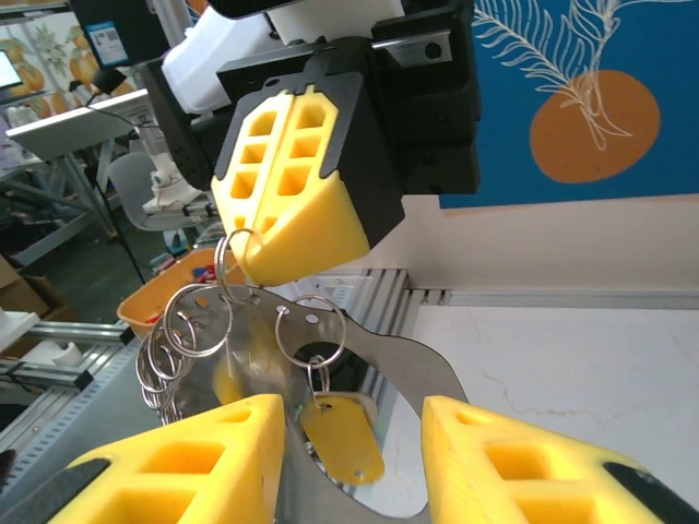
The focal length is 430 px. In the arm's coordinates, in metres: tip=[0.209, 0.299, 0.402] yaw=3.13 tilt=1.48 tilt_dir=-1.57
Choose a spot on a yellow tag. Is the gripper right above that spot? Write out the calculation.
Yellow tag: pixel (347, 440)
Spot straight below the gripper: below the image
Offset right in the image ≈ -0.011 m
Offset up in the image ≈ 0.030 m
Image right, in the arm's axes = (cos(yaw), sin(yaw)) = (cos(3.13), sin(3.13)) = (-1.000, 0.012)
Image up, in the arm's axes = (-sin(yaw), cos(yaw)) = (-0.012, -1.000)
Move = offset right * image right + offset up * image up = -0.011 * (-1.000, 0.012) + 0.030 * (-0.012, -1.000) = (0.011, -0.030) m
New position = tip + move = (0.209, 0.299) + (0.011, -0.030) = (0.220, 0.269) m
Length of the move = sqrt(0.011^2 + (-0.030)^2) = 0.032 m
Lined up (within 0.02 m)? 0.032 >= 0.02, so no
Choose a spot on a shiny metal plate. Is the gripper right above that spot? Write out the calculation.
Shiny metal plate: pixel (426, 372)
Spot straight below the gripper: below the image
Offset right in the image ≈ 0.019 m
Offset up in the image ≈ 0.036 m
Image right, in the arm's axes = (cos(yaw), sin(yaw)) = (cos(3.13), sin(3.13)) = (-1.000, 0.012)
Image up, in the arm's axes = (-sin(yaw), cos(yaw)) = (-0.012, -1.000)
Move = offset right * image right + offset up * image up = 0.019 * (-1.000, 0.012) + 0.036 * (-0.012, -1.000) = (-0.019, -0.036) m
New position = tip + move = (0.209, 0.299) + (-0.019, -0.036) = (0.190, 0.263) m
Length of the move = sqrt((-0.019)^2 + (-0.036)^2) = 0.041 m
Lined up (within 0.02 m)? 0.041 >= 0.02, so no
